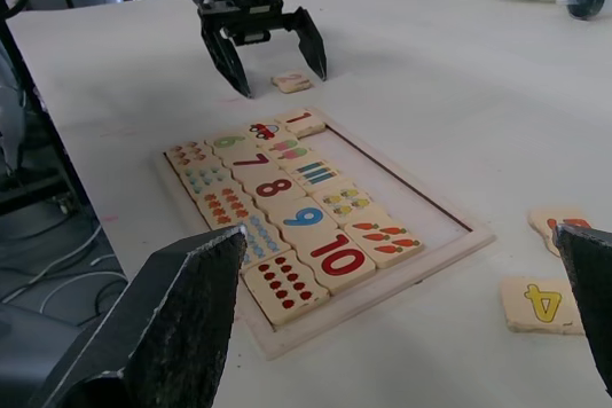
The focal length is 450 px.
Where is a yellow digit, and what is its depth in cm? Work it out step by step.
Pixel: (544, 300)
Opposite edges: (528, 299), (557, 309)
Span in the image = √((557 − 528)² + (309 − 299)²) = 31 px
Physical span ≈ 1.3 cm
Depth = focal length × physical span ÷ span in the image = 450 × 1.3 ÷ 31 = 18.9 cm
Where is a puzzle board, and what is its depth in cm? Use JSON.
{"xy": [369, 205], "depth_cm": 25.4}
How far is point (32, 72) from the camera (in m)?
0.475
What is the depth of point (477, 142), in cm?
31.7
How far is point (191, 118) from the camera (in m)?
0.366
